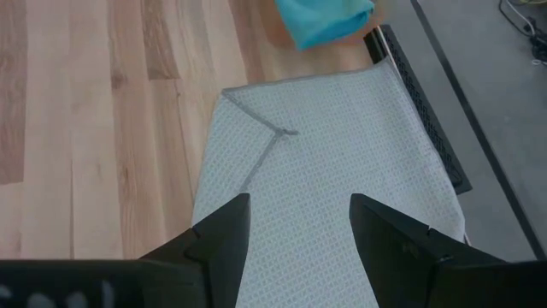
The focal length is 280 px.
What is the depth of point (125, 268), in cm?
3.5
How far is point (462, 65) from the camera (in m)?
1.906
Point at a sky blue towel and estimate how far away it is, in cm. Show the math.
Location: (320, 20)
Opposite edges: (285, 24), (363, 24)
Span in the image = 363 - 285 = 78 px
Real span: about 11.7 cm
Distance from the camera = focal length * real span / span in the image = 280 * 11.7 / 78 = 42.0 cm
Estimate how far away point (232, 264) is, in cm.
7.7
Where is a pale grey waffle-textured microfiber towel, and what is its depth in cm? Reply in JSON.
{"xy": [318, 137], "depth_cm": 39.3}
